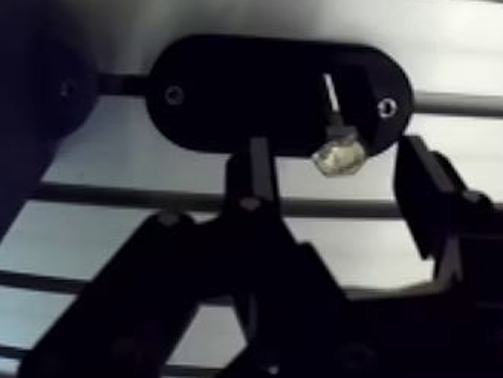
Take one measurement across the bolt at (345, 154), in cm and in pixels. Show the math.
Actual size: about 1.7 cm
Edge pixels: (316, 169), (363, 146)
Apparent size = sqrt((363 - 316)^2 + (169 - 146)^2) = 52 px
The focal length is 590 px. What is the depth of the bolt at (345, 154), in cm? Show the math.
Distance from the camera = focal length * actual size / apparent size = 590 * 1.7 / 52 = 19.3 cm
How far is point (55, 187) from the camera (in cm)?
25.0
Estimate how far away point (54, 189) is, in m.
0.250
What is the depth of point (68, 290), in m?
0.264
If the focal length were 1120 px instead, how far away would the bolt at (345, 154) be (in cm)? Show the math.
Distance from the camera = focal length * actual size / apparent size = 1120 * 1.7 / 52 = 36.6 cm
